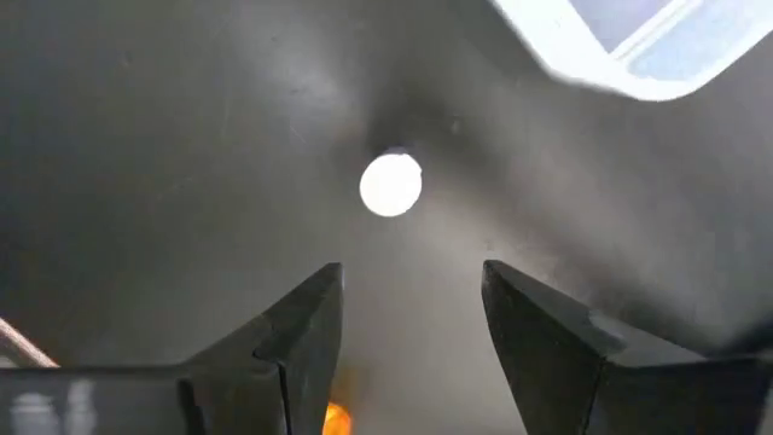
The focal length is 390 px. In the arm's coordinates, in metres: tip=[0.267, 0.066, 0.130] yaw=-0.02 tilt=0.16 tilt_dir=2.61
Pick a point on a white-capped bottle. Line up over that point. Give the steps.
White-capped bottle: pixel (391, 183)
Where the gripper would land: (434, 181)
Gap right in the picture ~ -0.018 m
Gap up in the picture ~ 0.011 m
Picture right, in the arm's axes = (cos(yaw), sin(yaw)) = (cos(-0.02), sin(-0.02)) = (1.000, -0.020)
Picture up, in the arm's axes = (-sin(yaw), cos(yaw)) = (0.020, 1.000)
Move = gap right * picture right + gap up * picture up = -0.018 * (1.000, -0.020) + 0.011 * (0.020, 1.000) = (-0.018, 0.011) m
New position = tip + move = (0.267, 0.066) + (-0.018, 0.011) = (0.249, 0.077) m
Length of the move = sqrt((-0.018)**2 + 0.011**2) = 0.021 m
Lined up before moving (within 0.02 m)? 0.021 >= 0.02, so no
